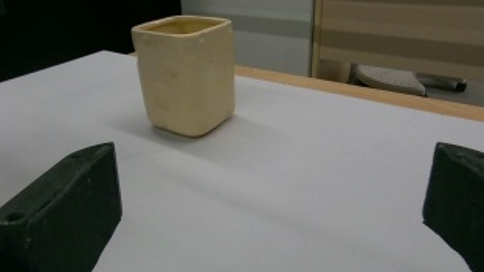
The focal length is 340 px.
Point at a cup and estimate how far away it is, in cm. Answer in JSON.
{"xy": [183, 44], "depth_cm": 30.1}
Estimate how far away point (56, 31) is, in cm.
107.5
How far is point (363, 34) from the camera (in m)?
1.411
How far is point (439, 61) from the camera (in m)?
1.308
